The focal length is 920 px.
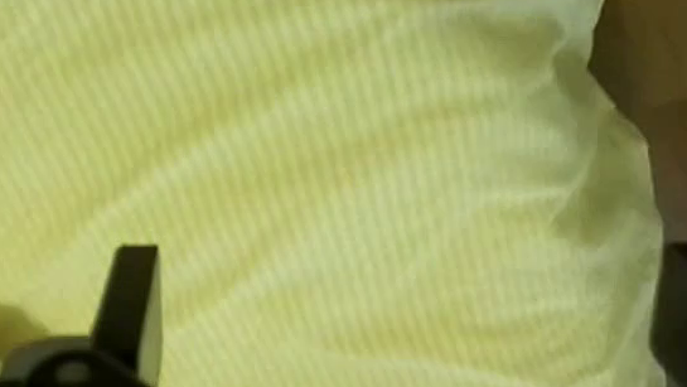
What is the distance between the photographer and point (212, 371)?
0.579 m

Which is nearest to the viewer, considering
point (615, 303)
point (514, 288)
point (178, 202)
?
point (178, 202)

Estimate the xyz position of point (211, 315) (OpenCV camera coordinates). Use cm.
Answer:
(-8.0, 7.4, 55.5)

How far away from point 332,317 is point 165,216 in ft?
0.392

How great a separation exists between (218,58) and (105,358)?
365 mm

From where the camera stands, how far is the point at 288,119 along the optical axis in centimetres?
48.9

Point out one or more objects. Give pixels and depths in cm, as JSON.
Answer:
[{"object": "bed", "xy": [248, 43], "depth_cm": 46.6}]

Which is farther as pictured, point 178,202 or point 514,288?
point 514,288

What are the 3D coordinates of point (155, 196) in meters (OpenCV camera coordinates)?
(-0.105, 0.002, 0.508)

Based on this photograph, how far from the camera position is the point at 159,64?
46.9cm

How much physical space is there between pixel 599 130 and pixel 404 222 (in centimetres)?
18.0

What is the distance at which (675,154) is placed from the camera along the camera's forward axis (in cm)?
145.8

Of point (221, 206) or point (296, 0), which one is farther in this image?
point (221, 206)

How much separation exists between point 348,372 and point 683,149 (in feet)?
3.353

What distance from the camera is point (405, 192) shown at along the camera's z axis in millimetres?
520

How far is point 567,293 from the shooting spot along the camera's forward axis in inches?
23.03

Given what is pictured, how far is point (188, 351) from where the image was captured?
0.571 meters

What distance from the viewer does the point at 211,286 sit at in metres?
0.543
